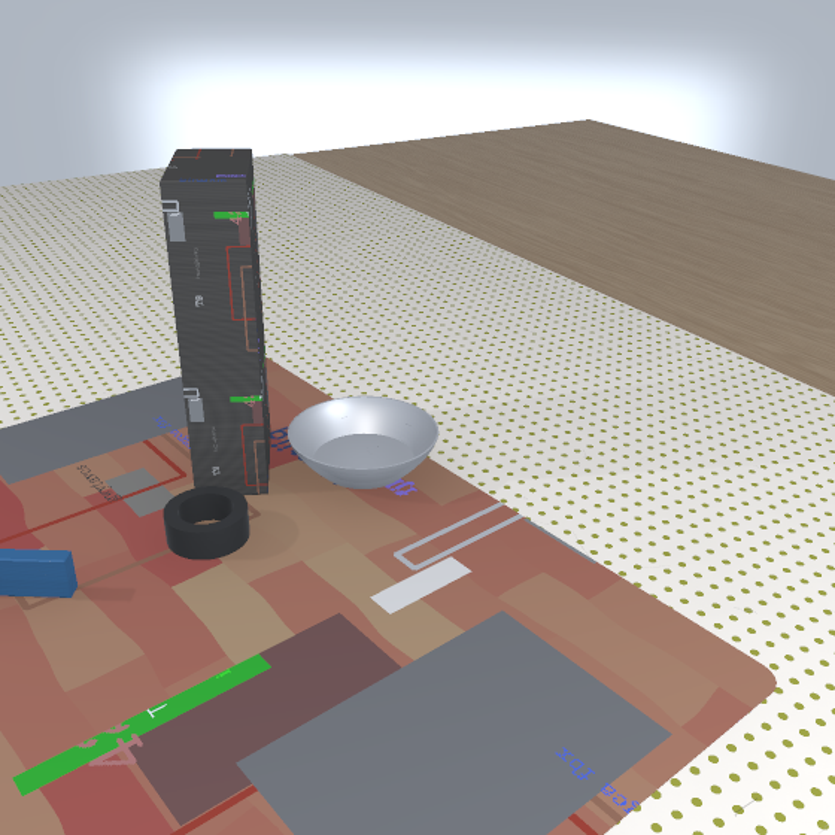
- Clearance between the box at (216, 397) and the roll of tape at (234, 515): 17mm
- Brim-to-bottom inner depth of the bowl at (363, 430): 21mm
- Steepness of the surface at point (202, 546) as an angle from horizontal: 90 deg
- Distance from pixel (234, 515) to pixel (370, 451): 123mm
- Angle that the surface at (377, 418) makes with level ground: 53 deg
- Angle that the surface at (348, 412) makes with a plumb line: 33 deg
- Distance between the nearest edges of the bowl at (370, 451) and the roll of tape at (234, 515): 47mm
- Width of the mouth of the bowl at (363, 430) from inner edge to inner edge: 96mm
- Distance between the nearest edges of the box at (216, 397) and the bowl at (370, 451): 13mm
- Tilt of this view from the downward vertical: 62 deg
